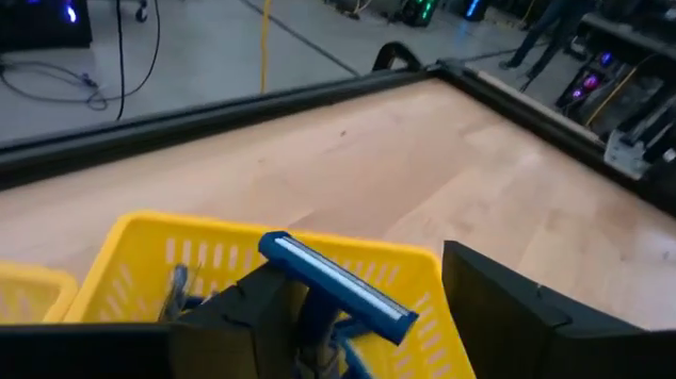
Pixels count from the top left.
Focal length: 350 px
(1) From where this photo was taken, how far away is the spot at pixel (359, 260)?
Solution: Approximately 0.177 m
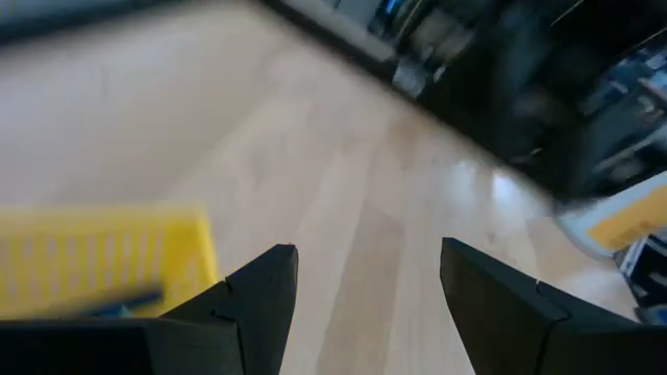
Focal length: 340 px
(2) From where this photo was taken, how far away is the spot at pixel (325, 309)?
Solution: Approximately 0.230 m
